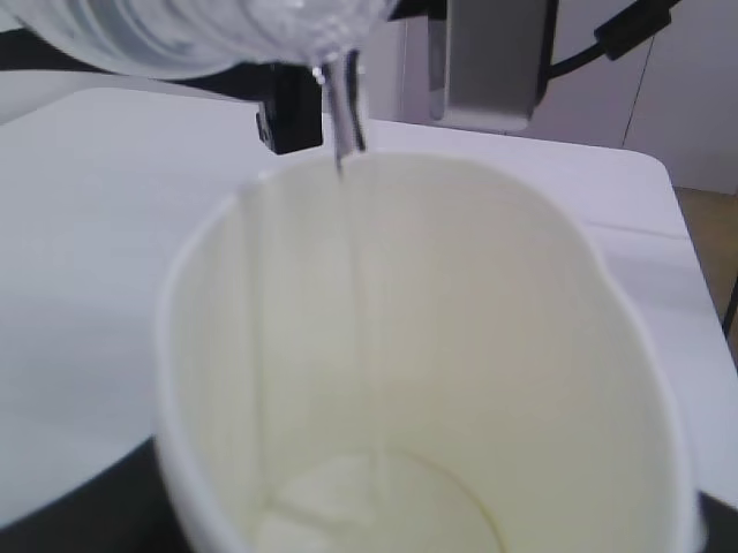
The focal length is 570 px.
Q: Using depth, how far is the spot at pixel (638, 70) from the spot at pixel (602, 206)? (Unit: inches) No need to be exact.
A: Straight line: 62 inches.
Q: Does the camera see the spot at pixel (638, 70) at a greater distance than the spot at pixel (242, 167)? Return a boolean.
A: true
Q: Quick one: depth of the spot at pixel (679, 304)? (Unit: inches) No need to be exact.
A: Depth: 12 inches.
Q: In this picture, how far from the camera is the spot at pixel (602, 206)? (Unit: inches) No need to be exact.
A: Estimated at 16 inches.
